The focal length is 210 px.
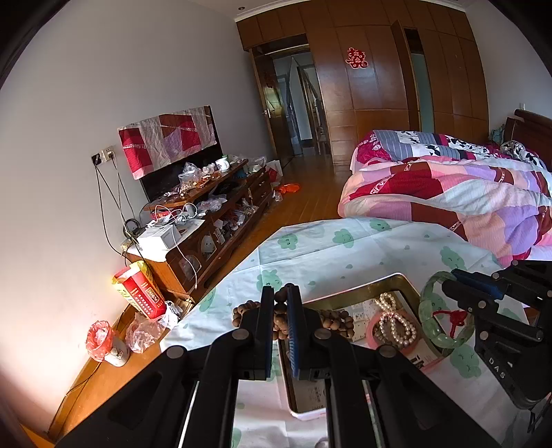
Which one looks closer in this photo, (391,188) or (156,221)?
(391,188)

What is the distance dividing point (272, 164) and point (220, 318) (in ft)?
8.862

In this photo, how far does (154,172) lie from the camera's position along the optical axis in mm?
1206

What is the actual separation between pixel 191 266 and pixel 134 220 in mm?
557

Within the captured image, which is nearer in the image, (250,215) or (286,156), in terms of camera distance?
(250,215)

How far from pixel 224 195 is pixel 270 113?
208.4 cm

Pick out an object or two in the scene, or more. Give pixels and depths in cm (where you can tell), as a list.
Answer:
- open pink tin box (362,298): 29.8 cm
- pearl bracelet (393,322)
- bangle (427,321)

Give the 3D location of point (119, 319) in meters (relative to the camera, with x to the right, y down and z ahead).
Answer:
(-1.060, 0.553, 1.048)

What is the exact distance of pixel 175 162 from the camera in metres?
1.338

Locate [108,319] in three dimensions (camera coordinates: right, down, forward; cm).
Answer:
(-112.1, 54.8, 98.5)

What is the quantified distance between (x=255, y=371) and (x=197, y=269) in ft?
4.104

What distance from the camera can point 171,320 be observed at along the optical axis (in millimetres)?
1076

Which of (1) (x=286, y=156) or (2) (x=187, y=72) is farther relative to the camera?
(1) (x=286, y=156)

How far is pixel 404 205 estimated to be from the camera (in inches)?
21.90

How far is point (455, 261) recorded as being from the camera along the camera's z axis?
29.8 centimetres

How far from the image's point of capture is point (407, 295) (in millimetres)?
273

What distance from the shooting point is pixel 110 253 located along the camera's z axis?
3.424 feet

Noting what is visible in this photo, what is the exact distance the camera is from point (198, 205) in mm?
1392
